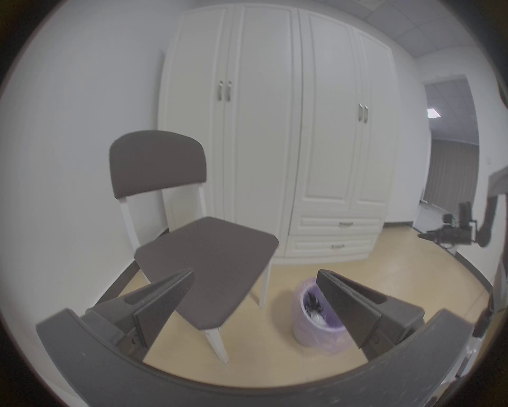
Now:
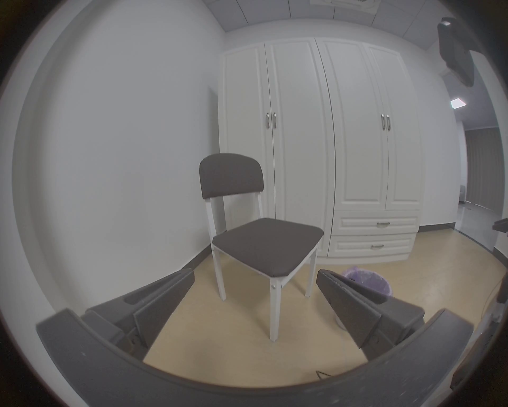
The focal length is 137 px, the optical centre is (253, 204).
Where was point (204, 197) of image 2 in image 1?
[116, 196]
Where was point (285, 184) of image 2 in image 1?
[236, 173]
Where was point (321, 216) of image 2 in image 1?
[278, 214]
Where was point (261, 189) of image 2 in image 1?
[203, 180]
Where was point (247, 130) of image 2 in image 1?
[193, 102]
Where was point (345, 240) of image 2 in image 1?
[304, 240]
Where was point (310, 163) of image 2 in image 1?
[269, 149]
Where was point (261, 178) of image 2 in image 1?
[202, 166]
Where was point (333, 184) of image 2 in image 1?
[294, 177]
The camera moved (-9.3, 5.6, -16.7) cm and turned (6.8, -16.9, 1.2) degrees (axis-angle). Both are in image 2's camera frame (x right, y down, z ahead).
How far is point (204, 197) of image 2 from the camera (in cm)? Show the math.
Same point in image 1: (116, 196)
Lens distortion: too large to triangulate
Estimated depth ≈ 56.1 cm
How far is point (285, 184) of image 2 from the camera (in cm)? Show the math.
Same point in image 1: (236, 173)
Lens distortion: small
Corrected for the turn = (236, 173) rotated by (-6.8, 16.9, -1.2) degrees = (276, 190)
Disparity in x = 276 - 285 = -9 px, too small to triangulate
Estimated depth ≈ 89.3 cm
